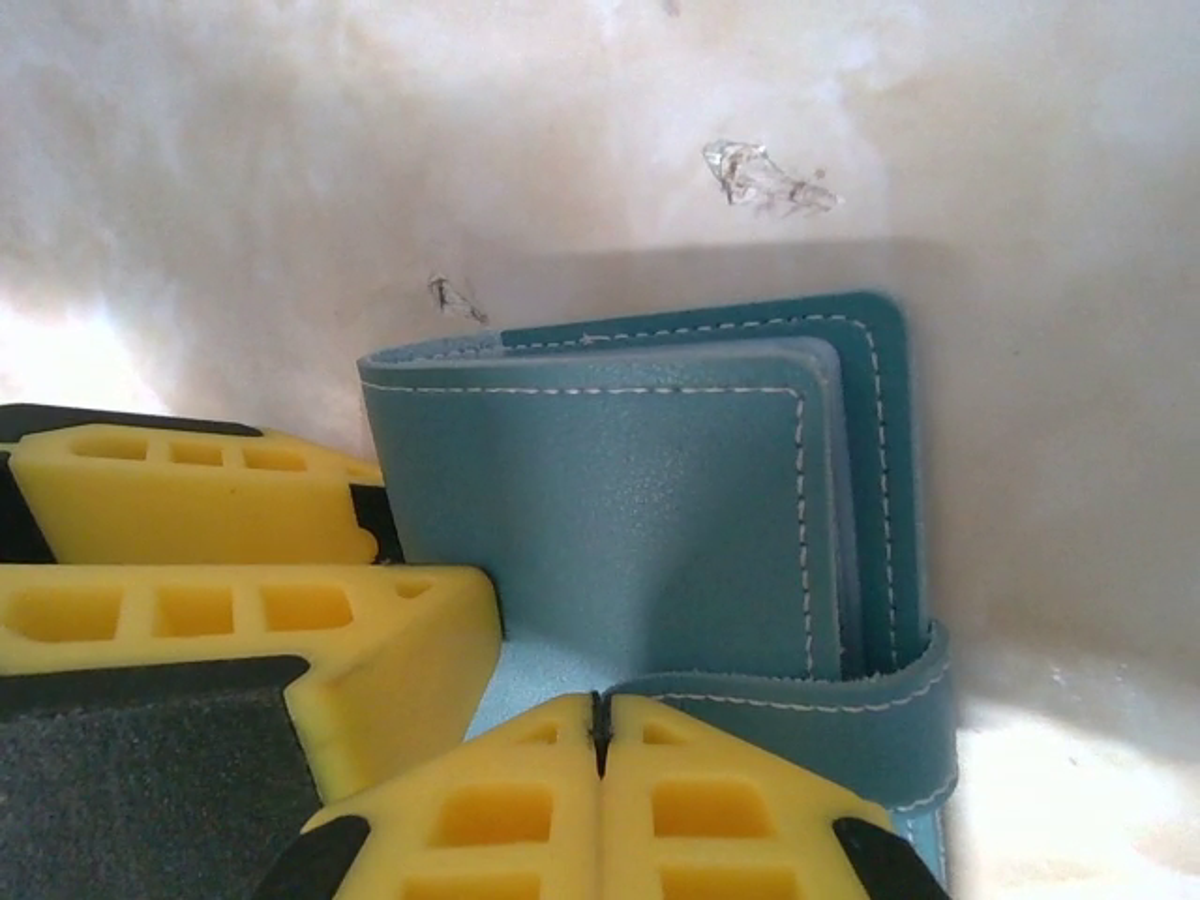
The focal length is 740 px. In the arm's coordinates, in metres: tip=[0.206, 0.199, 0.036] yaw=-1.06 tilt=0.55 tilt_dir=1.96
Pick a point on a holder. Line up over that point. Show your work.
Holder: at (600, 509)
Where the gripper would land: (639, 695)
Error right in the picture ≈ -0.005 m
Error up in the picture ≈ 0.027 m
Picture right, in the arm's axes = (cos(yaw), sin(yaw)) = (cos(-1.06), sin(-1.06)) = (0.489, -0.872)
Picture up, in the arm's axes = (-sin(yaw), cos(yaw)) = (0.872, 0.489)
Move = error right × picture right + error up × picture up = -0.005 × (0.489, -0.872) + 0.027 × (0.872, 0.489) = (0.021, 0.018) m
Goal = tip + move = (0.206, 0.199) + (0.021, 0.018) = (0.227, 0.217) m
Length of the move = √(0.021² + 0.018²) = 0.028 m
Lined up before the move (within 0.02 m)? 0.028 ≥ 0.02, so no
